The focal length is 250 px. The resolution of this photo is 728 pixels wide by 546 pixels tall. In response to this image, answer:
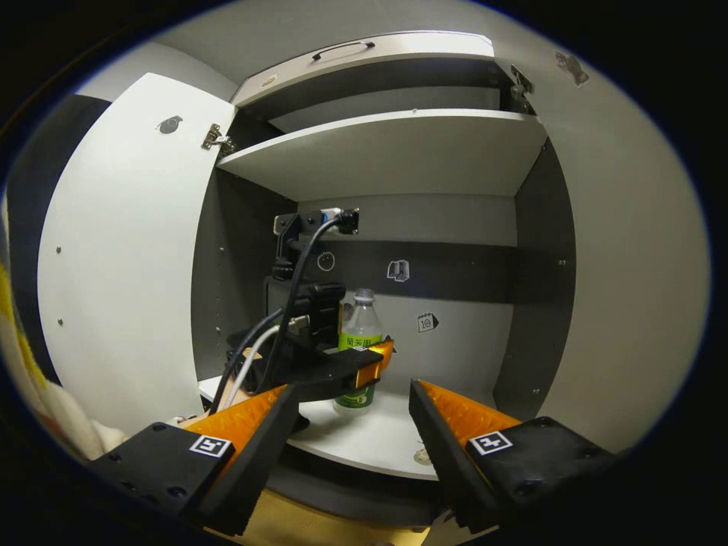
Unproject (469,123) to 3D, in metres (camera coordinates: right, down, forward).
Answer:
(0.119, -0.186, 0.199)

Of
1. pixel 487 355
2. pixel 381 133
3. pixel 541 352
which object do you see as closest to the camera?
pixel 541 352

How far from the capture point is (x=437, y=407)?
10.6 centimetres

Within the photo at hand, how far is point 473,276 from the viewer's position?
1.297 ft

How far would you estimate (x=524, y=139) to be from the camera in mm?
195

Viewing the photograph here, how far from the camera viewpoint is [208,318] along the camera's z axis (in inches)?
13.56

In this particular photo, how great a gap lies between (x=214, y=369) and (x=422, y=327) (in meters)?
0.396

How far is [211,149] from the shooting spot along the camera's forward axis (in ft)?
0.969

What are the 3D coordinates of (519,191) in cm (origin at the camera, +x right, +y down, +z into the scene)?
(27.0, -16.0, 33.3)

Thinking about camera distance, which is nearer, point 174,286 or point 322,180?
point 174,286

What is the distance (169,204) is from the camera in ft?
0.829

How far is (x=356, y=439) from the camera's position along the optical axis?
0.253m

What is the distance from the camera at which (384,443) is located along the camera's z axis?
246 mm

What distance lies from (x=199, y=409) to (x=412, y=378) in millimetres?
416

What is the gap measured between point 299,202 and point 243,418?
544 mm

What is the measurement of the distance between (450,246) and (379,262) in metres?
0.137

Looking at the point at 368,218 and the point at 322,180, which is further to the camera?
the point at 368,218

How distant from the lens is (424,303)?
16.73 inches

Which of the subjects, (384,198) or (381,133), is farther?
(384,198)

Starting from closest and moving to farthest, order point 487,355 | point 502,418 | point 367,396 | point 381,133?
point 502,418 → point 381,133 → point 367,396 → point 487,355

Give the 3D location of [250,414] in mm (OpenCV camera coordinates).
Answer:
(-57, 83, 95)

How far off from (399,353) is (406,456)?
23.7cm

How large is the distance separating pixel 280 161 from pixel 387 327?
1.254 ft
